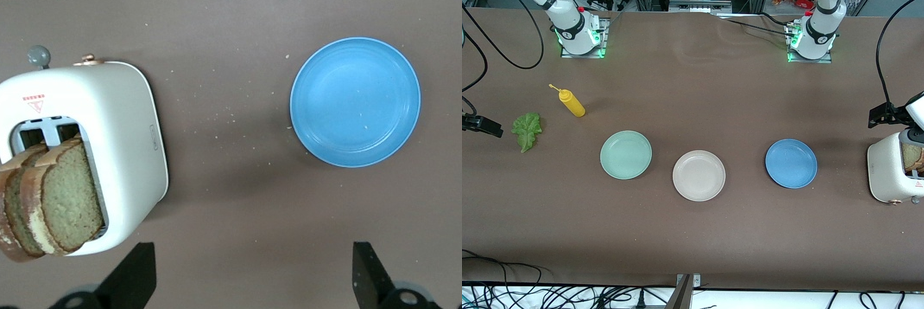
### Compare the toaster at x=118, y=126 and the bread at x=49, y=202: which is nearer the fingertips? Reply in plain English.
the bread

